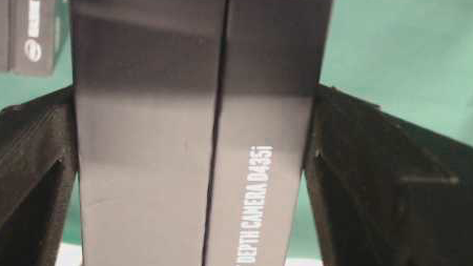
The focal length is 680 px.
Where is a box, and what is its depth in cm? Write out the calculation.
Position in the image: (198, 28)
Endpoints: (73, 60), (322, 60)
Apparent size = 322 − 73 = 249 px
Physical size ≈ 4.7 cm
Distance = focal length × physical size ÷ apparent size = 680 × 4.7 ÷ 249 = 12.8 cm
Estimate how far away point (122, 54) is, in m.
0.13
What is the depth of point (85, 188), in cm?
14.8
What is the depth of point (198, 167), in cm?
14.7
